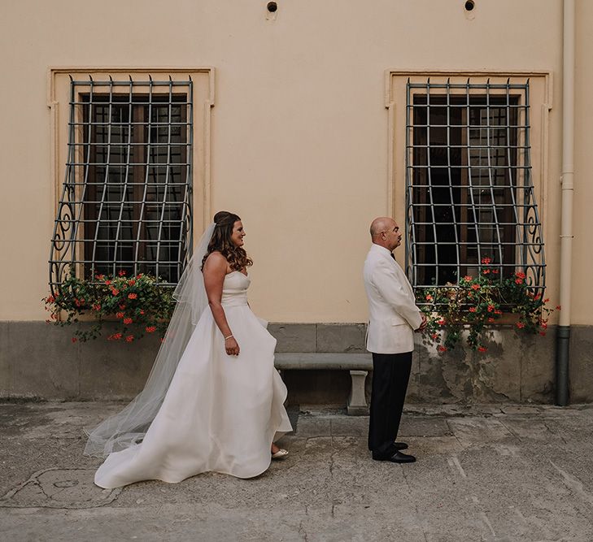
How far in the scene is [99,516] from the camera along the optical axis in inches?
152

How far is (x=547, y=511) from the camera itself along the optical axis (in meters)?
3.90

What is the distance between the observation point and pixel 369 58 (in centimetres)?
652

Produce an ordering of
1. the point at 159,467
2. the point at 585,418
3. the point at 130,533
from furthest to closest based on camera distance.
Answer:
1. the point at 585,418
2. the point at 159,467
3. the point at 130,533

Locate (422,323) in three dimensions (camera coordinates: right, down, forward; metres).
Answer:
(0.93, 0.38, 4.84)

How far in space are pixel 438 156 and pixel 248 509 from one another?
165 inches

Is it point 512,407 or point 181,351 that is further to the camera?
point 512,407

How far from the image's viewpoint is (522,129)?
662 cm

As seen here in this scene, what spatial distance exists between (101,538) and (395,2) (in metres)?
5.45

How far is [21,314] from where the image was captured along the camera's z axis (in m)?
6.68

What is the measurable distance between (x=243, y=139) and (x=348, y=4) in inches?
66.7

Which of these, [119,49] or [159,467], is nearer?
[159,467]

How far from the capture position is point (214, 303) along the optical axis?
15.1 ft

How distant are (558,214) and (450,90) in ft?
5.37

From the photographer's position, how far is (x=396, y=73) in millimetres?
6516

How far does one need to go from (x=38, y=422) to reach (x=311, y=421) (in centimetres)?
247

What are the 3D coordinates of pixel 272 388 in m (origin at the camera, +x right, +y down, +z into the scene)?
(-0.17, 0.86, 4.77)

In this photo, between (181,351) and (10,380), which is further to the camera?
(10,380)

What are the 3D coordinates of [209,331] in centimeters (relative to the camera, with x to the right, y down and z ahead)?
(-62, 43, 466)

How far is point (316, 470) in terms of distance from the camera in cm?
463

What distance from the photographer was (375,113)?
6523 mm

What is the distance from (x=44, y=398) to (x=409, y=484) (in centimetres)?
403

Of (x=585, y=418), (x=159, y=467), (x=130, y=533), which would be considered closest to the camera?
(x=130, y=533)
